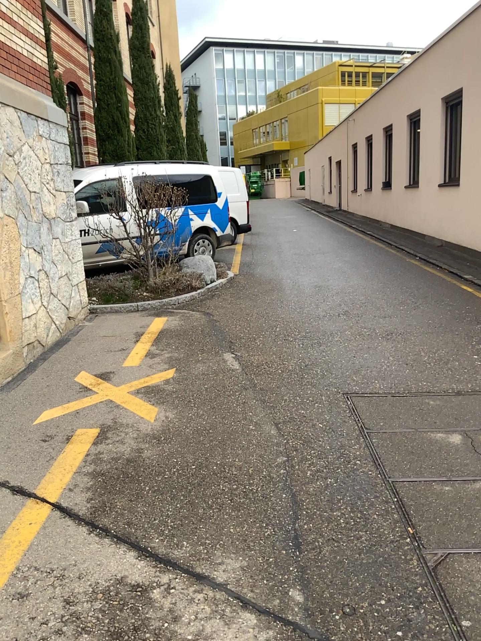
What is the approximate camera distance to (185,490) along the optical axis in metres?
2.70

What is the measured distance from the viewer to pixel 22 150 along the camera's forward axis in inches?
191

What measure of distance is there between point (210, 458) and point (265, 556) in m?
0.87

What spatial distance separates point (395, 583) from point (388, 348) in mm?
3005

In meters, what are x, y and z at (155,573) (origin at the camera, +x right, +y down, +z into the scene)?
(-0.34, 1.04, 2.12)

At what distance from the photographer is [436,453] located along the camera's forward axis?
9.89 ft

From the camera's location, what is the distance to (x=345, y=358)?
4.64 m

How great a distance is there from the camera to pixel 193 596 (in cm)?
201

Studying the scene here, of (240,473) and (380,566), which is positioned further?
(240,473)

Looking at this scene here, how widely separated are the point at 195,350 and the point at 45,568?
9.56 feet

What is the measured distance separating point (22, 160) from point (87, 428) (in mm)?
2752

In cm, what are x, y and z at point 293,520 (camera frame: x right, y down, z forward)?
(25, 96, 246)

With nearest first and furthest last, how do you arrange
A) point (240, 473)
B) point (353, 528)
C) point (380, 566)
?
point (380, 566), point (353, 528), point (240, 473)

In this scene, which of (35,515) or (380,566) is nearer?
(380,566)

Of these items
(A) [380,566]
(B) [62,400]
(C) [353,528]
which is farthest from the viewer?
(B) [62,400]

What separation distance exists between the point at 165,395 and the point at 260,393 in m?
0.70

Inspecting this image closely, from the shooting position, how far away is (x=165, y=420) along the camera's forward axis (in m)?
3.52

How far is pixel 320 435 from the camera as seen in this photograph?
10.7ft

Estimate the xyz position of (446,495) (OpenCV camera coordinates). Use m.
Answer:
(1.01, 0.89, 2.61)

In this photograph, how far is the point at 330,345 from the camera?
4988 millimetres

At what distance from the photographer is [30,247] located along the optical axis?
16.0ft

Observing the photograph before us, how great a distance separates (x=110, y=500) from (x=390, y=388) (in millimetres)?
2246
